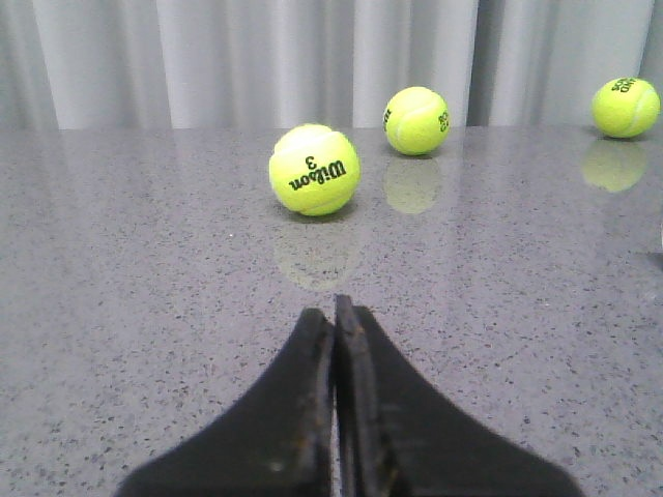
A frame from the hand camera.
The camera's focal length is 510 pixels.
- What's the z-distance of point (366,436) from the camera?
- 79 mm
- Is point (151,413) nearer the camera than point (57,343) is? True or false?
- true
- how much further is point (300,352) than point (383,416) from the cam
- 24 mm
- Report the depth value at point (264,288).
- 301 mm
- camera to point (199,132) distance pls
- 653 mm
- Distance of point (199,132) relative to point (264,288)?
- 407 mm
